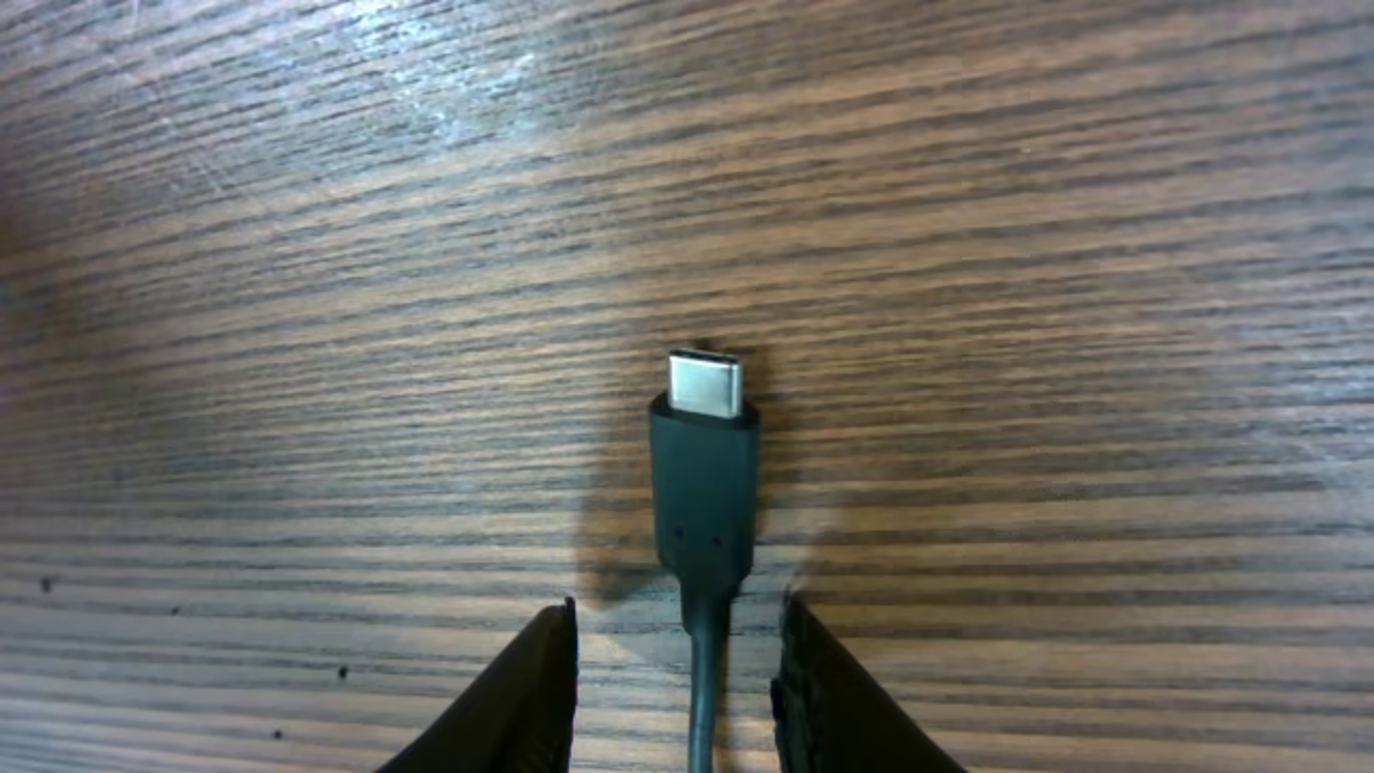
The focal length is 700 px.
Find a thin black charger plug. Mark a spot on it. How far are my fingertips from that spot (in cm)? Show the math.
Where the fingertips would meet: at (679, 640), depth ~ 9.5 cm
Thin black charger plug: at (703, 419), depth ~ 7.7 cm
Forward = object depth - fingertip depth = 7.7 - 9.5 = -1.8 cm
Right of the fingertips ~ 0.3 cm
Down from the fingertips ~ -3.1 cm
Straight-line distance = sqrt(forward**2 + right**2 + down**2) = sqrt((-1.8)**2 + 0.3**2 + (-3.1)**2) = 3.6 cm
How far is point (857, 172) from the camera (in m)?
0.065
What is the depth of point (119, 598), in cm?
12.9
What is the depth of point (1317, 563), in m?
0.073
